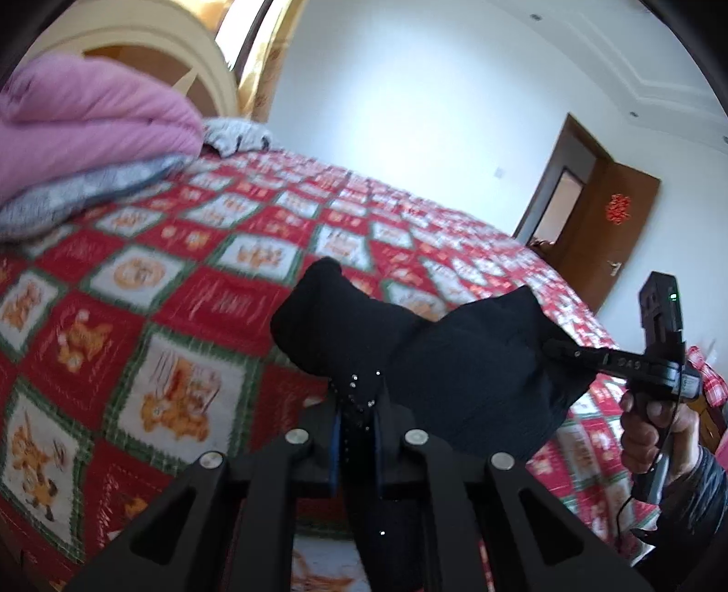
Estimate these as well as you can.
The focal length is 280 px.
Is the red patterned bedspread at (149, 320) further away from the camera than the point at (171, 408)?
yes

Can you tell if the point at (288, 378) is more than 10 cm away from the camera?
yes

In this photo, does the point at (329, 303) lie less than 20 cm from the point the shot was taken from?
yes

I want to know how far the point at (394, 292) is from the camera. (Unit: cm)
Its depth is about 34.1 cm.

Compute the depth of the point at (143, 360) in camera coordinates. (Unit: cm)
I'd estimate 13.9 cm.

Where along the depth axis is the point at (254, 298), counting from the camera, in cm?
Estimated at 23.0 cm.

